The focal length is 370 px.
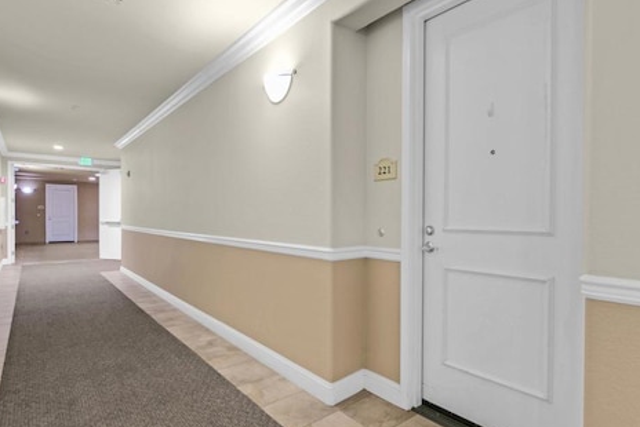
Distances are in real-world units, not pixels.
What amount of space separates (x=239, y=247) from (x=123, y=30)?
72.8 inches

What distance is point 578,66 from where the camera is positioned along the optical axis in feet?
4.79

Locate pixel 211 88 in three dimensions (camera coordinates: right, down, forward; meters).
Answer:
(-1.02, -1.19, 3.67)

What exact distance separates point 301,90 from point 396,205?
990 millimetres

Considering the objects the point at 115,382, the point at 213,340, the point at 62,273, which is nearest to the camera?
the point at 115,382

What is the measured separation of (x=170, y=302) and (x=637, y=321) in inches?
180

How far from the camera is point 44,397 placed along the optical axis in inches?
91.2

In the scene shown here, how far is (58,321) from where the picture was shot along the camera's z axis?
3.96 m

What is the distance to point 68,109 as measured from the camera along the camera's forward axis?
16.8 ft

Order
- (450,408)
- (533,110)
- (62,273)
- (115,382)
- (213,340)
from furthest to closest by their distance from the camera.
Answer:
(62,273), (213,340), (115,382), (450,408), (533,110)

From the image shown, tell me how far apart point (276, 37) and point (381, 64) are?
0.89 m

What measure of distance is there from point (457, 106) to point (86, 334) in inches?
145

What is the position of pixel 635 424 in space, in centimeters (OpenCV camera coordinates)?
(96, 64, 105)

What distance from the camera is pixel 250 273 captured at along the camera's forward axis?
302 centimetres

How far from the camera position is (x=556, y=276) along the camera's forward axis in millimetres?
1526

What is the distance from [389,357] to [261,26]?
2.44 m

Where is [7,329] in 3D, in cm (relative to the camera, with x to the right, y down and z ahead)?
(-294, 111, 370)

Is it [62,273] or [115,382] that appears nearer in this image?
[115,382]

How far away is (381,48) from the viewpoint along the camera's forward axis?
2.26m

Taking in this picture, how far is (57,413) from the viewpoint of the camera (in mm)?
2119

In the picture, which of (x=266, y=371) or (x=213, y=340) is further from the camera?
(x=213, y=340)

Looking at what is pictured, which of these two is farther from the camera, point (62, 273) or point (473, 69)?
point (62, 273)

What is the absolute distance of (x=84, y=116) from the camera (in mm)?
5439
